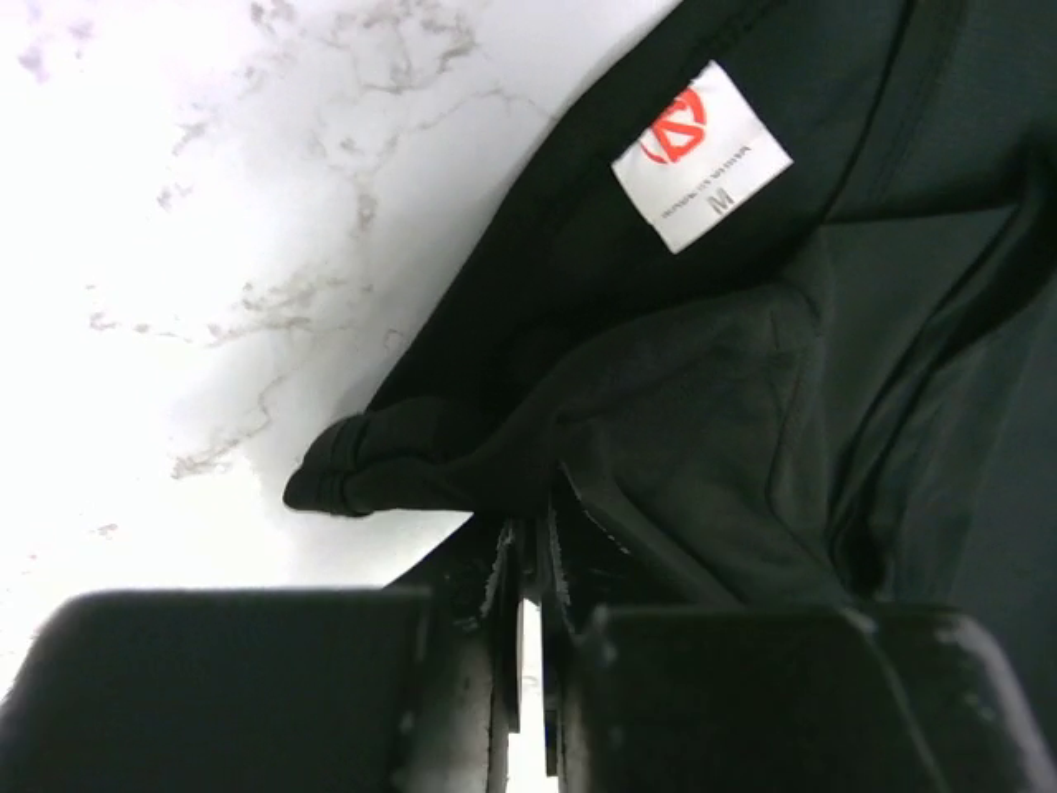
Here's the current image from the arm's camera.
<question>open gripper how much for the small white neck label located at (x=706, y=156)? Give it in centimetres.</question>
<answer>3.2</answer>
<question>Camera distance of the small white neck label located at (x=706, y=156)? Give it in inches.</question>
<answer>5.3</answer>
